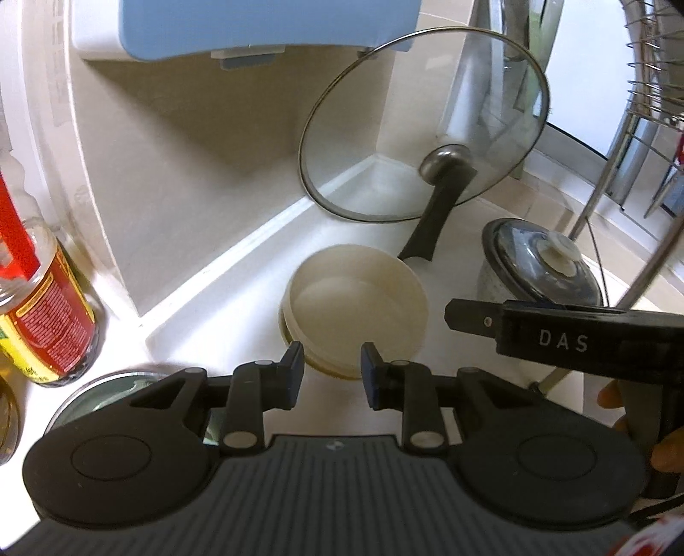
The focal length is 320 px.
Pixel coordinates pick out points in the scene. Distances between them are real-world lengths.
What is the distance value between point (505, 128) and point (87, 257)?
0.571m

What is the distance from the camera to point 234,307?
0.321 metres

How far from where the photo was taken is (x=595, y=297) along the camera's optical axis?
29.1 cm

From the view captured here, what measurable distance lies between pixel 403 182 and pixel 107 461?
547mm

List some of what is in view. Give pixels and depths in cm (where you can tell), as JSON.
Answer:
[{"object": "window", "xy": [586, 86]}, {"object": "wire rack", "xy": [654, 86]}, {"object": "white countertop", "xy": [240, 300], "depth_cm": 32.7}]

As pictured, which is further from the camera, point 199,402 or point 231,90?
point 231,90

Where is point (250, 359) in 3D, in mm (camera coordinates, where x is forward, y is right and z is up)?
(285, -79, -84)

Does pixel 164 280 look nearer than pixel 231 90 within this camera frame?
No

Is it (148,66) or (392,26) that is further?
(392,26)

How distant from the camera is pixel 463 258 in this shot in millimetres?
449

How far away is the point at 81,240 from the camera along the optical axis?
0.764 ft

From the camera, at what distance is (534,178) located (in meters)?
0.474

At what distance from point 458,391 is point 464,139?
53.2cm

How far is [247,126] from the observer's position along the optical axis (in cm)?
24.3

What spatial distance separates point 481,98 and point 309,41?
0.400 meters

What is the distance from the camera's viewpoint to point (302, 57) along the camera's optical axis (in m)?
0.247

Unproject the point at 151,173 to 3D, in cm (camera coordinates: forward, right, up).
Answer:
(18.3, -12.3, 6.5)

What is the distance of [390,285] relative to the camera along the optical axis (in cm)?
28.1
